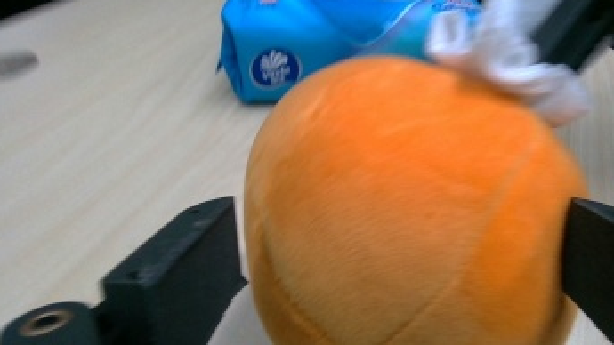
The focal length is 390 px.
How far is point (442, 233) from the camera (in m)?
0.086
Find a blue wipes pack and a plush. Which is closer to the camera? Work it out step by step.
Blue wipes pack: at (303, 22), depth ≈ 26.1 cm
Plush: at (413, 184), depth ≈ 8.8 cm
Depths: 8.8 < 26.1
Closer to the camera: plush
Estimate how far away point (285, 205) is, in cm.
8.9
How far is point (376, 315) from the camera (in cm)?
8.6
